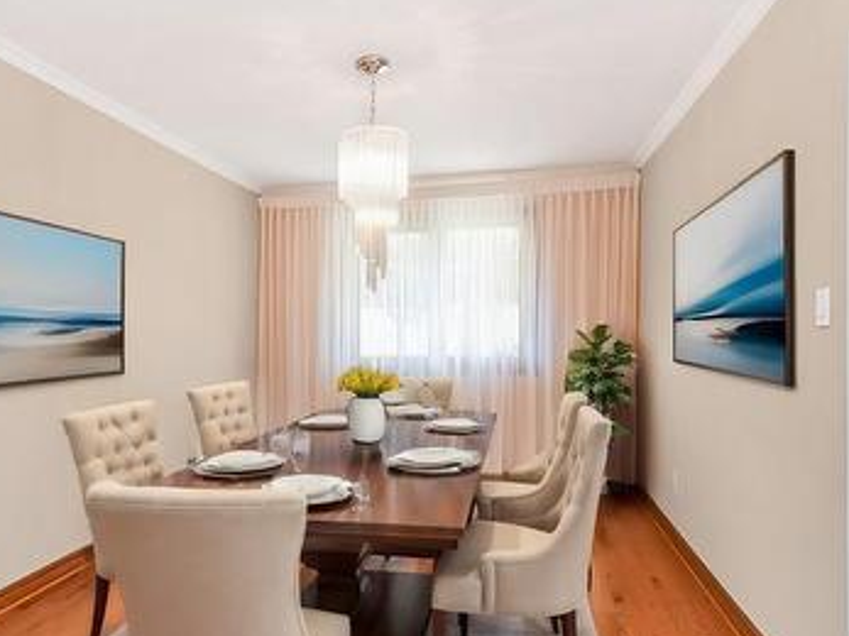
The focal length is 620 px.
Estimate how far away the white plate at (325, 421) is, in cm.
316.6
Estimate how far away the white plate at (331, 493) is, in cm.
177.2
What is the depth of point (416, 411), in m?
3.497
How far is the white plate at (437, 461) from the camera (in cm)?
215.2
